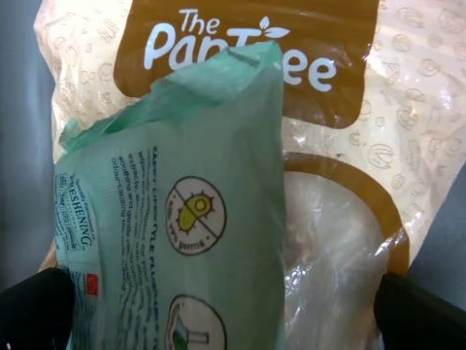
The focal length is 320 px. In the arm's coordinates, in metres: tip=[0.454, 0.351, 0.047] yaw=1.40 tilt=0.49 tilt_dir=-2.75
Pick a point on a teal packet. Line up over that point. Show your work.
Teal packet: at (170, 205)
Where the gripper would land: (219, 287)
Error right in the image ≈ -0.007 m
Error up in the image ≈ 0.027 m
Image right, in the arm's axes = (cos(yaw), sin(yaw)) = (cos(1.40), sin(1.40)) = (0.170, 0.985)
Image up, in the arm's axes = (-sin(yaw), cos(yaw)) = (-0.985, 0.170)
Move = error right * image right + error up * image up = -0.007 * (0.170, 0.985) + 0.027 * (-0.985, 0.170) = (-0.028, -0.002) m
New position = tip + move = (0.454, 0.351) + (-0.028, -0.002) = (0.426, 0.349) m
Length of the move = sqrt((-0.028)^2 + (-0.002)^2) = 0.028 m
Lined up before the move (within 0.02 m)? 0.028 >= 0.02, so no
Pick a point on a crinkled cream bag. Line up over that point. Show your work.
Crinkled cream bag: at (403, 67)
Where the gripper would land: (219, 287)
Error right in the image ≈ 0.051 m
Error up in the image ≈ 0.067 m
Image right, in the arm's axes = (cos(yaw), sin(yaw)) = (cos(1.40), sin(1.40)) = (0.170, 0.985)
Image up, in the arm's axes = (-sin(yaw), cos(yaw)) = (-0.985, 0.170)
Move = error right * image right + error up * image up = 0.051 * (0.170, 0.985) + 0.067 * (-0.985, 0.170) = (-0.057, 0.062) m
New position = tip + move = (0.454, 0.351) + (-0.057, 0.062) = (0.397, 0.413) m
Length of the move = sqrt((-0.057)^2 + 0.062^2) = 0.084 m
Lined up before the move (within 0.02 m)? 0.084 >= 0.02, so no
